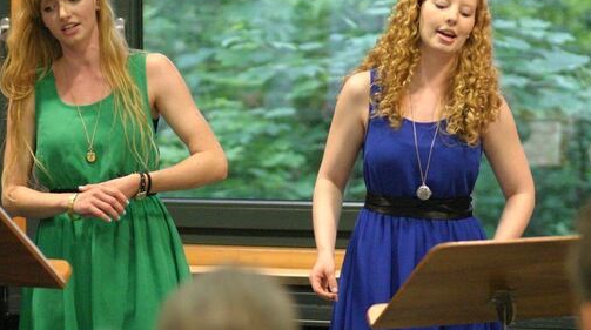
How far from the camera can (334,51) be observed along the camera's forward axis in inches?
340

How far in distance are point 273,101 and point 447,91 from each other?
8.65 ft

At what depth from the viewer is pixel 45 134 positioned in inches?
246

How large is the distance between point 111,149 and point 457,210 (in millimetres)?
819

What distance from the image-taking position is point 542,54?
8.14 meters

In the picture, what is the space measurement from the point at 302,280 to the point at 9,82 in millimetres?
1914

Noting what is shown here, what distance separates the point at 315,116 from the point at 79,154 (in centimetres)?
254

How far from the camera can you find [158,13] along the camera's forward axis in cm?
892

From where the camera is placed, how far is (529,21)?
26.8 feet

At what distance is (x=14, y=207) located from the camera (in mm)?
6219

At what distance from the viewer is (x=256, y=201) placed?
873cm

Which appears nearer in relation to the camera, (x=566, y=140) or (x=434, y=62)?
(x=434, y=62)

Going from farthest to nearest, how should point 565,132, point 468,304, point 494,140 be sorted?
point 565,132, point 494,140, point 468,304

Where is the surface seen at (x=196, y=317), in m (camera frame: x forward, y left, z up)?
(2.59, 0.10, -0.15)

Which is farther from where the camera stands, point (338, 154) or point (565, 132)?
point (565, 132)

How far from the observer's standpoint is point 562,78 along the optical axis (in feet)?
26.6

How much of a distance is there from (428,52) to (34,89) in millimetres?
945

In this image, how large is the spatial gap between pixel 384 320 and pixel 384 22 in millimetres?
3500

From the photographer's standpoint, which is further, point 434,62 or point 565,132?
point 565,132

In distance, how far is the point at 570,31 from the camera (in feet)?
26.5

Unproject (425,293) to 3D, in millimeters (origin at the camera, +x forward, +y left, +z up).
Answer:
(5050, -246, -242)

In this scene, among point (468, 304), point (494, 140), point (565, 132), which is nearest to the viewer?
point (468, 304)

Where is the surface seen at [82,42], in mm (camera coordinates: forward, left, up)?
(6311, 502, 288)
